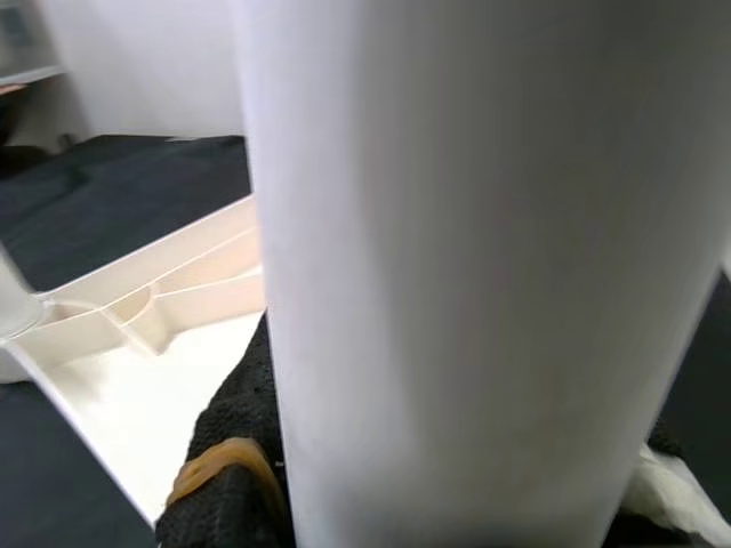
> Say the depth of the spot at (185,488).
6.3 centimeters
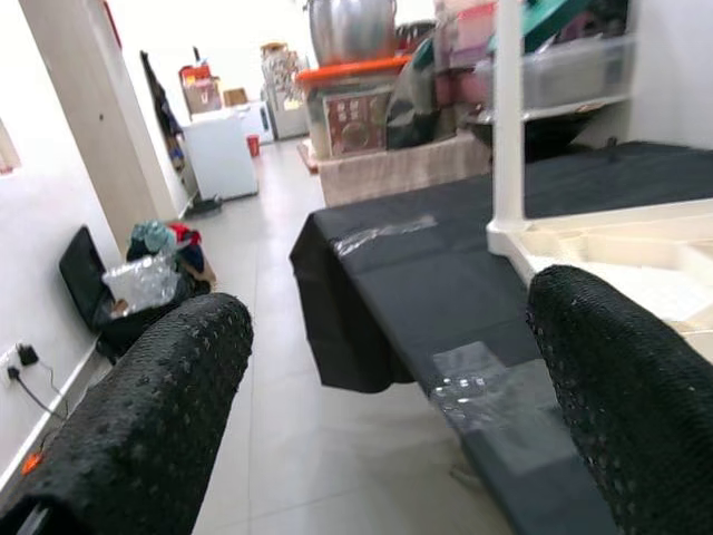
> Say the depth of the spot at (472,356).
41.3 centimeters
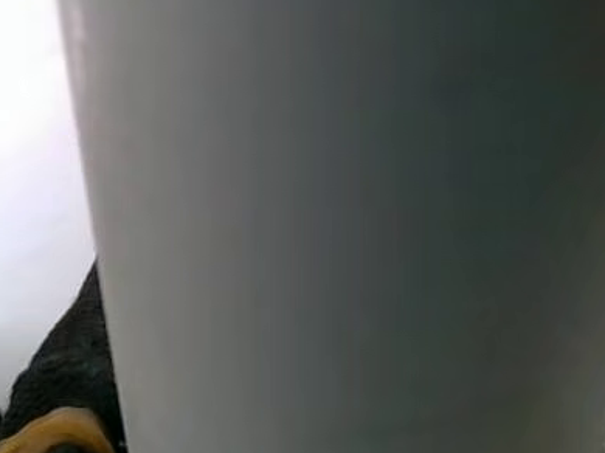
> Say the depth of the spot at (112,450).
6.4 centimeters
